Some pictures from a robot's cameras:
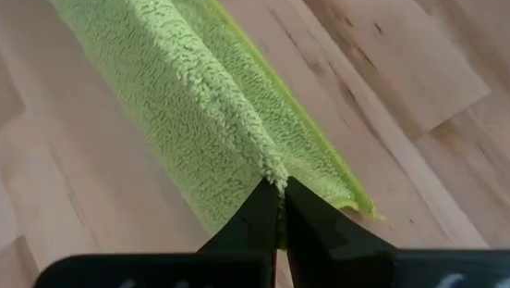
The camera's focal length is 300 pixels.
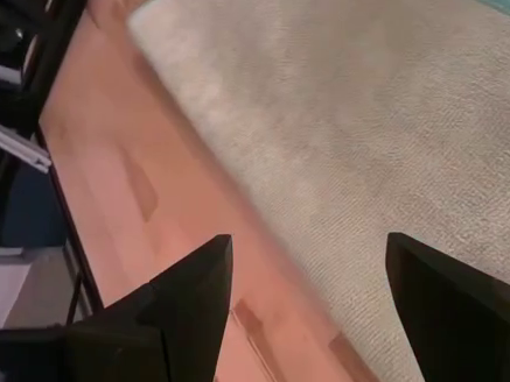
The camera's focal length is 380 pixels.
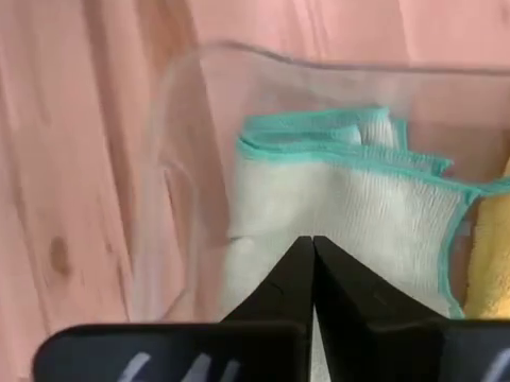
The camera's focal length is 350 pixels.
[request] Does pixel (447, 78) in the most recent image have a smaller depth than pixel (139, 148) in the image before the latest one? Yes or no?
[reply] Yes
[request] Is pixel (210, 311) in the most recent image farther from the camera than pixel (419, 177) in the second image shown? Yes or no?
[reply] Yes
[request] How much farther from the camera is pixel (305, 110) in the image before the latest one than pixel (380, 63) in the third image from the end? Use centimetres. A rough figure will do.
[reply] 9 cm
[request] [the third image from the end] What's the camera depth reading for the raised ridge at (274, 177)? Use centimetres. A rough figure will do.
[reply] Approximately 10 cm
